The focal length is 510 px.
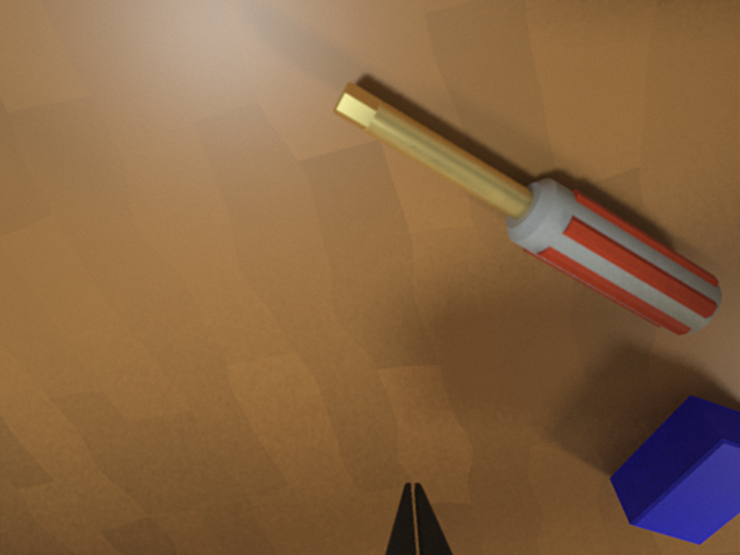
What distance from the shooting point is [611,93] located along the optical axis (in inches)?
5.81

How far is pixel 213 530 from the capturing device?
0.851ft

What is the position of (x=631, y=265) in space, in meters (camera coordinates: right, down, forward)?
(0.076, -0.003, 0.150)

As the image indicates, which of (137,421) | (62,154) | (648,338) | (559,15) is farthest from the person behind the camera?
(137,421)

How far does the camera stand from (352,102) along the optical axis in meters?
0.136

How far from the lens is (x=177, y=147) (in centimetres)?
15.9

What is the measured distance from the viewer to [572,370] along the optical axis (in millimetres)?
200

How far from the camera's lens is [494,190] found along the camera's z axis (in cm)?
14.6

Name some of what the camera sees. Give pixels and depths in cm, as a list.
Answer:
- block (685, 474): 19.4 cm
- screwdriver (556, 224): 14.5 cm

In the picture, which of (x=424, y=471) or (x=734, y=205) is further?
(x=424, y=471)

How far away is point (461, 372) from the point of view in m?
0.202

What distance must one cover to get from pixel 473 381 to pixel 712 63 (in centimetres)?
13.0

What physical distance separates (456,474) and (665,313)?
119 mm

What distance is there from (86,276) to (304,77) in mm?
107

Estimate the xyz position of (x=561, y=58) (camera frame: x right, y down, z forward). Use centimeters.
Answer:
(5.3, -6.1, 14.3)

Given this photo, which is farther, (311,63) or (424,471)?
(424,471)

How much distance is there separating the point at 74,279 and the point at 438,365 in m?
0.138

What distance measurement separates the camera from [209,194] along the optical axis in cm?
16.7
